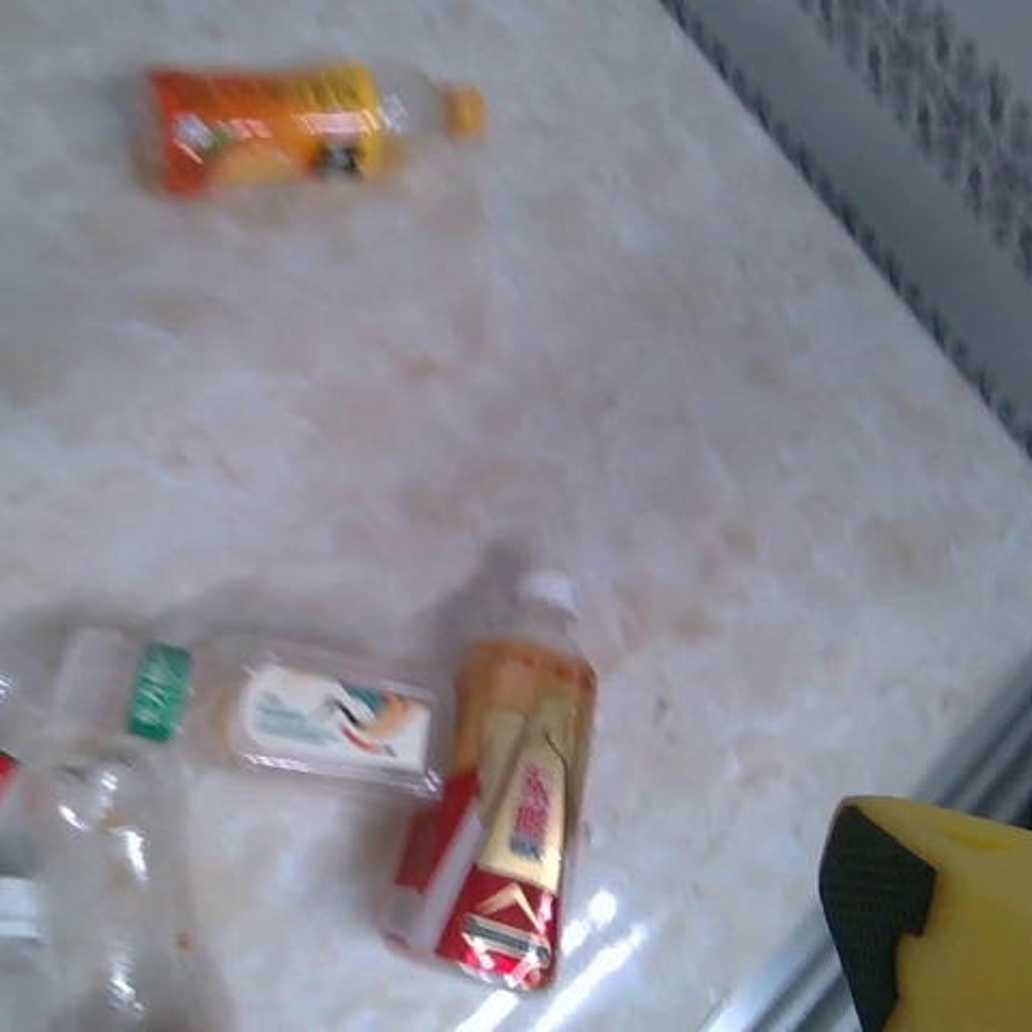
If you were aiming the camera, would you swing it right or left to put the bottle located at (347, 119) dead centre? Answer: Left
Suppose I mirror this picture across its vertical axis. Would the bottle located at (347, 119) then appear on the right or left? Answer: Right
